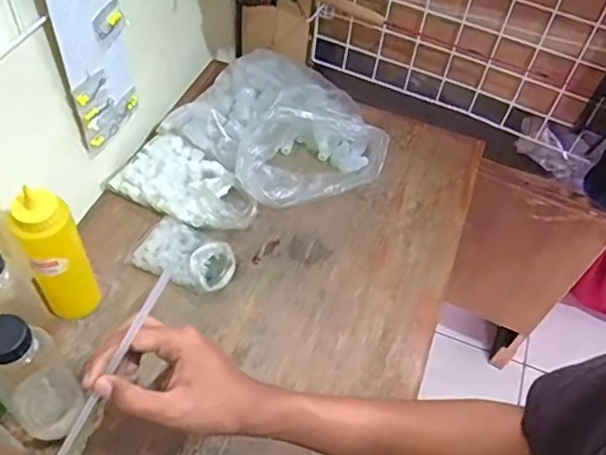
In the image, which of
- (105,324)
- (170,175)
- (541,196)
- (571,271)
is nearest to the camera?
(105,324)

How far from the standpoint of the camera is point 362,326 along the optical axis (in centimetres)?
71.9

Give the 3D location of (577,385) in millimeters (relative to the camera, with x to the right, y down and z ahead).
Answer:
(174, 100, 367)

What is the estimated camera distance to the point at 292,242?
78.7 centimetres

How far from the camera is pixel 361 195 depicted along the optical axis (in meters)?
0.845

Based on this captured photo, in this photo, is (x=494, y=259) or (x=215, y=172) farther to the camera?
(x=494, y=259)

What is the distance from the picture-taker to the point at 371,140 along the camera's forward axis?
0.856 metres

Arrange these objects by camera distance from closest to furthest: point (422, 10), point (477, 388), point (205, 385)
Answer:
1. point (205, 385)
2. point (422, 10)
3. point (477, 388)

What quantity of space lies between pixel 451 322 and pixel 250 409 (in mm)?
1136

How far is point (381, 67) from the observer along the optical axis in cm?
97.7

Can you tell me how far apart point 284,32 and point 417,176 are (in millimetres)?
350

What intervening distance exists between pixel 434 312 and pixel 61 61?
52.6cm

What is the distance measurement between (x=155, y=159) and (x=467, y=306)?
843 mm

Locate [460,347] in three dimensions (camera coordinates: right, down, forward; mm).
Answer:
(405, 309, 1488)

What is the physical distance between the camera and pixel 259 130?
82.2 centimetres

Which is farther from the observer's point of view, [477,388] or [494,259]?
[477,388]

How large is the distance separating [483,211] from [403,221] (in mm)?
355

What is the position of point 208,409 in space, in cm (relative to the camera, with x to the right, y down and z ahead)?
(-6.8, 13.0, 41.5)

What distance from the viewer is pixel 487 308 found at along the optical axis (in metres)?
1.324

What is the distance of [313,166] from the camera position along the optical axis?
887mm

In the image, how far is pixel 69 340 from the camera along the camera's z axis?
26.67 inches

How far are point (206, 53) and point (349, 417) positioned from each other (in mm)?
724

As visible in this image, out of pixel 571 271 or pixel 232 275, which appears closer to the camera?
pixel 232 275
